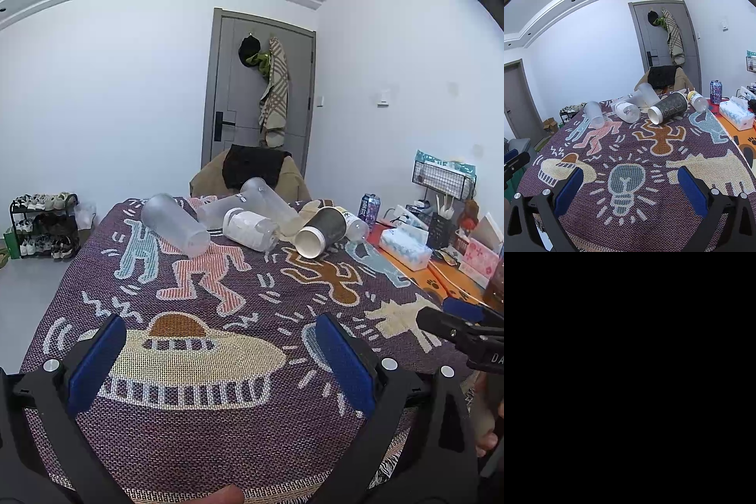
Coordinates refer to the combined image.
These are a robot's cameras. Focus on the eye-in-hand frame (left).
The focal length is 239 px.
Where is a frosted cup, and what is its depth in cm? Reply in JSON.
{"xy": [175, 224], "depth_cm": 44.0}
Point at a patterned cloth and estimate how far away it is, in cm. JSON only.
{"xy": [219, 426], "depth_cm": 17.1}
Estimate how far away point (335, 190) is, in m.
1.548
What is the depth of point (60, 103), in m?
1.341
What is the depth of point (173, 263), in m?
0.418
